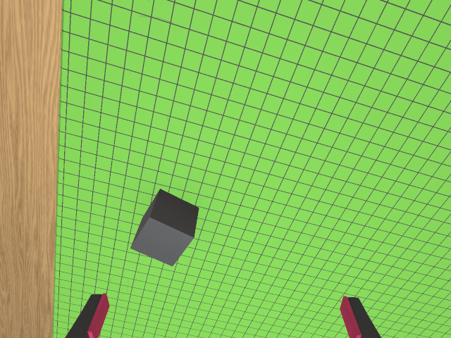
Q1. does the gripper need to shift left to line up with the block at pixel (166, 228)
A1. Yep.

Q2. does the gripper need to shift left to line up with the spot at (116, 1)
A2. Yep.

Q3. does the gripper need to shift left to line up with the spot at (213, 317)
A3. Yep.

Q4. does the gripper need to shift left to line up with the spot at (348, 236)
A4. Nope.

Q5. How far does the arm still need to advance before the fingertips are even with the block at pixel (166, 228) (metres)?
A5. 0.088 metres.

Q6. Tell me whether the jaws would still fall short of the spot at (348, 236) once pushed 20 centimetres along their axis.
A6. Nope.

